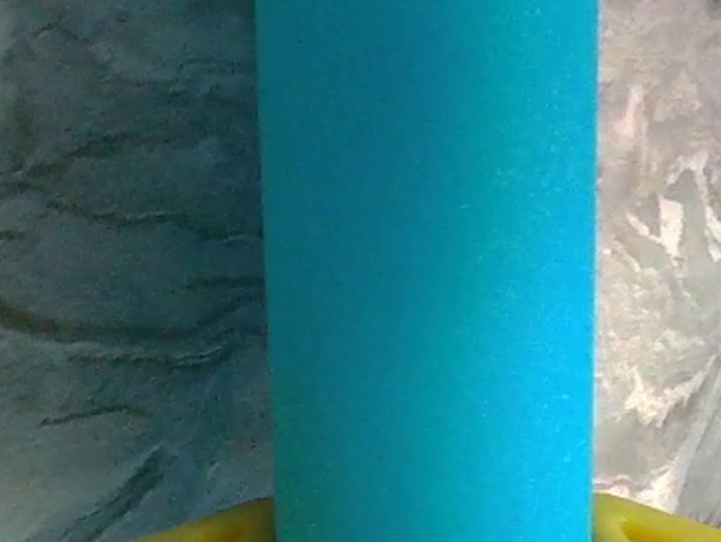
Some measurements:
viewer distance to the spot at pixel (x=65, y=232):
108 millimeters
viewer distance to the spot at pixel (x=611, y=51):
222 millimeters
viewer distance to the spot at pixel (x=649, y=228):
277 millimeters
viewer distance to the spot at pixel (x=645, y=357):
306 millimeters
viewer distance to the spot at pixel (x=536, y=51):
61 millimeters
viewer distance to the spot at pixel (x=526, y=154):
61 millimeters
